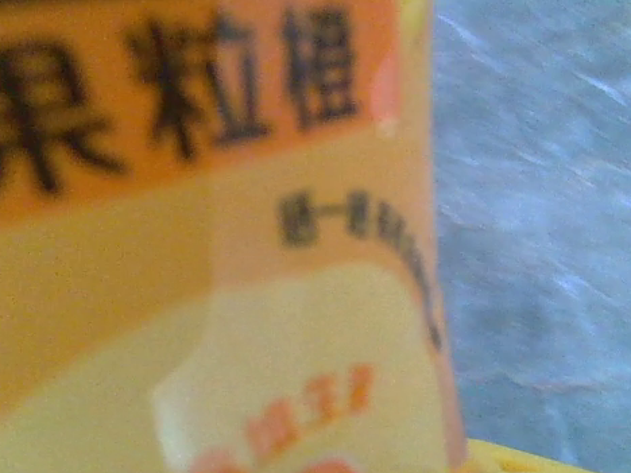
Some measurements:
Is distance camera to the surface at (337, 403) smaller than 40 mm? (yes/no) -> no
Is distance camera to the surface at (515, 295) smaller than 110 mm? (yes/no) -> no
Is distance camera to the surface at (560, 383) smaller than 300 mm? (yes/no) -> yes
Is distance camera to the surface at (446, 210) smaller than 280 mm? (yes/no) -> yes
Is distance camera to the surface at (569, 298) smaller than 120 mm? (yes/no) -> no
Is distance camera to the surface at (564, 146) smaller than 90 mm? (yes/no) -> no
